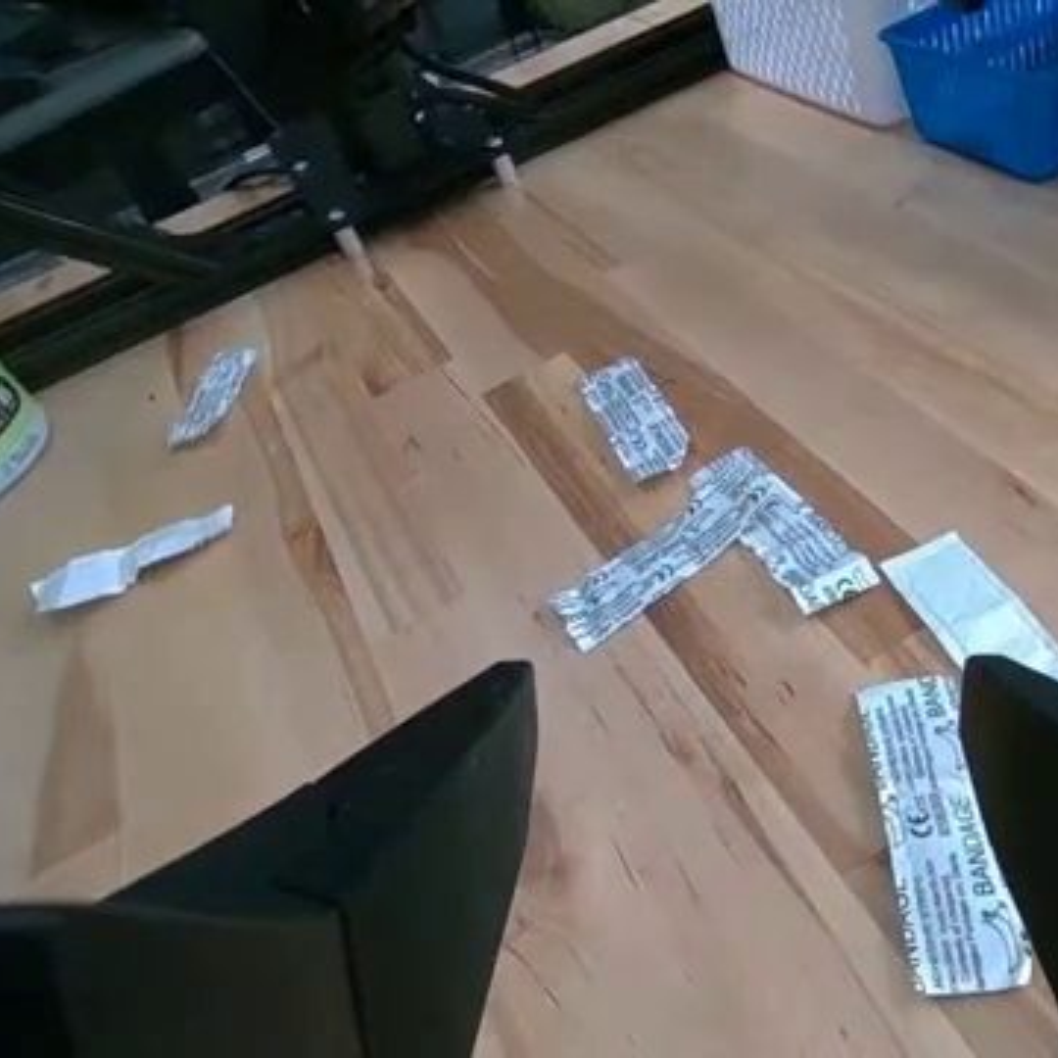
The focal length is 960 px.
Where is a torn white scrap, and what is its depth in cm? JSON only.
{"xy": [98, 574], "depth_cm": 40.0}
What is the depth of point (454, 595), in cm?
35.1
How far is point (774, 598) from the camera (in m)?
0.315
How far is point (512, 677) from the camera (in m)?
0.099
